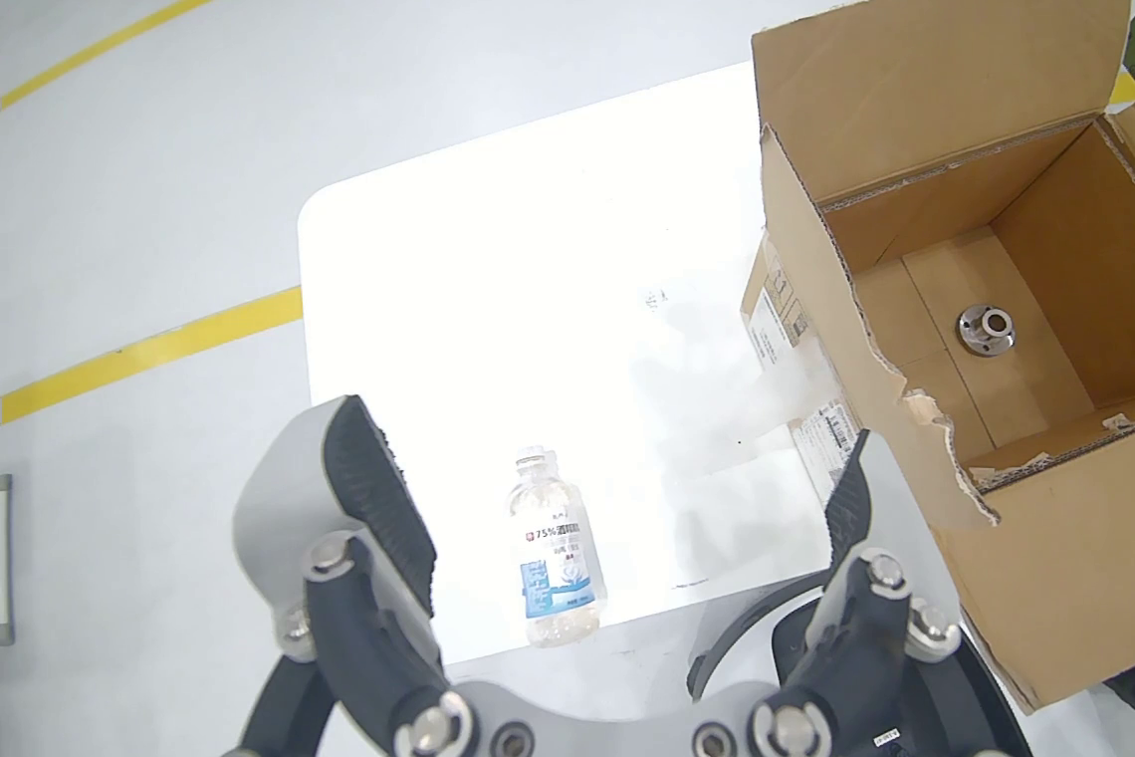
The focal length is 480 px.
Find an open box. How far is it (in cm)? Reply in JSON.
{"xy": [1085, 539], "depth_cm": 24.8}
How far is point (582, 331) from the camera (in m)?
0.480
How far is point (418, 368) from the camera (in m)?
0.487
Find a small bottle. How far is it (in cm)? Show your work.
Pixel: (560, 559)
Edge pixels: (537, 446), (571, 641)
Apparent size = √((571 − 537)² + (641 − 446)²) = 198 px
Real size ≈ 17.8 cm
Distance from the camera = focal length × real size ÷ apparent size = 480 × 17.8 ÷ 198 = 43.2 cm
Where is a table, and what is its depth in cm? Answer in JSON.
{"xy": [480, 280], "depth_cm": 49.7}
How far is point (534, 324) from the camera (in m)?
0.485
